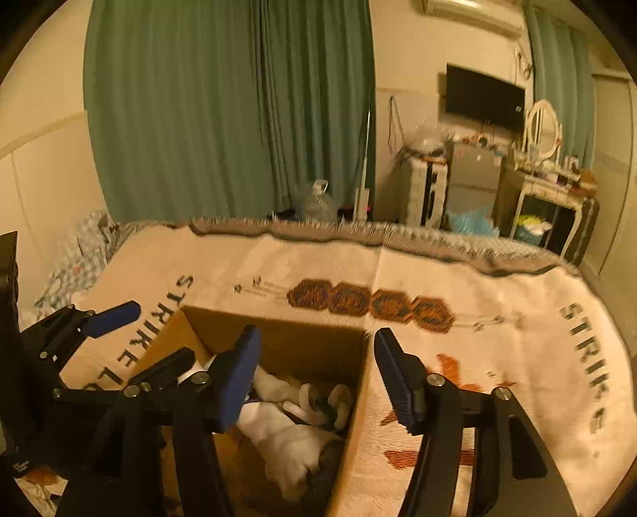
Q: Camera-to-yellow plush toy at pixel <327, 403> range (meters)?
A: no yellow plush toy in this image
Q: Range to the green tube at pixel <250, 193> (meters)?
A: not in the image
Q: Who's farther from the camera here, the printed blanket at pixel <477, 341> or the spot at pixel <501, 122>?
A: spot at pixel <501, 122>
Q: Tell me the distance from the viewpoint to the spot at pixel <524, 261>. [meters]
A: 0.392
Q: Any box in view? (yes/no)
A: yes
